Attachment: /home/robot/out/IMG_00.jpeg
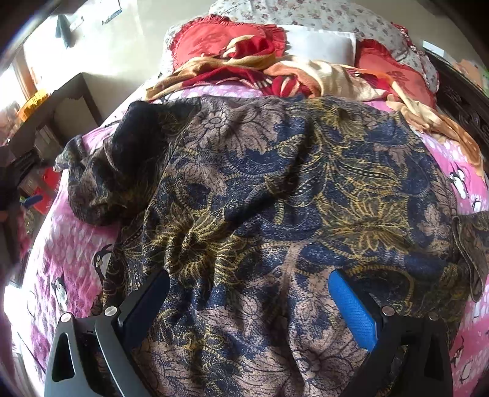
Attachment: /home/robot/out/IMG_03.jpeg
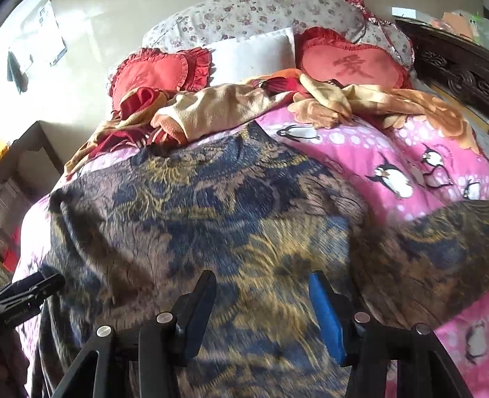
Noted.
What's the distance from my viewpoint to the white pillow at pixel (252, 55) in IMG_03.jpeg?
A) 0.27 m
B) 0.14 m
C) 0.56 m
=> C)
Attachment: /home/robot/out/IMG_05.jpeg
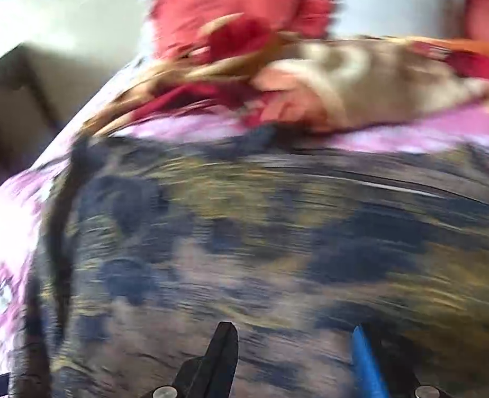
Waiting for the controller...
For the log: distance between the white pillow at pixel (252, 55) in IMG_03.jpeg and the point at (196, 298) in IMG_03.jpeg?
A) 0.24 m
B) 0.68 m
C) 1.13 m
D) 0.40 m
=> B)
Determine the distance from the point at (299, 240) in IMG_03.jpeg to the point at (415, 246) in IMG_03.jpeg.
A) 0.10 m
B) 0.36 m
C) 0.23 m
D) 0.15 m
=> A)
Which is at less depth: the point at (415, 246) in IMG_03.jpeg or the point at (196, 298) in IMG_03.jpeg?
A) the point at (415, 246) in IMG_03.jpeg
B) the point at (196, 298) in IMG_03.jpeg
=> B)
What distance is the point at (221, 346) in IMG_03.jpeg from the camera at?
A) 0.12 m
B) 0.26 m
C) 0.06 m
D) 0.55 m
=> A)
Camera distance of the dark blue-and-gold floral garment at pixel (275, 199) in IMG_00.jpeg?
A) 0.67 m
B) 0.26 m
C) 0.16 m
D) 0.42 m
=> C)
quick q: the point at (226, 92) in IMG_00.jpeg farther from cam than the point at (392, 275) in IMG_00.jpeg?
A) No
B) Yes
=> B)
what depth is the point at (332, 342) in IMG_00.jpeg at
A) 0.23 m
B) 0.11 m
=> B)
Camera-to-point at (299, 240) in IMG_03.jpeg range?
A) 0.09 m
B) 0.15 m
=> B)
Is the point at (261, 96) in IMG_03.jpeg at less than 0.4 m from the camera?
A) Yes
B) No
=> A)
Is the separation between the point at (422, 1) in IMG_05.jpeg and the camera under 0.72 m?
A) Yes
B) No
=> A)
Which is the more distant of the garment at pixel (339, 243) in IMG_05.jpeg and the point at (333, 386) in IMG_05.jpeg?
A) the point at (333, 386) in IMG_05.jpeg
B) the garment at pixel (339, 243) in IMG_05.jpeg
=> B)
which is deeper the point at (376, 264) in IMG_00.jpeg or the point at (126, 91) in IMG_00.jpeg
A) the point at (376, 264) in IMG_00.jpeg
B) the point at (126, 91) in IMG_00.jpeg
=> B)
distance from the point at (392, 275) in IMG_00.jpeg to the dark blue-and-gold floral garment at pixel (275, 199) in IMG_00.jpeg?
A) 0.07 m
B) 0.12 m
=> B)
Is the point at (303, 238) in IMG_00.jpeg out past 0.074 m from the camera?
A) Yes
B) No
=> A)
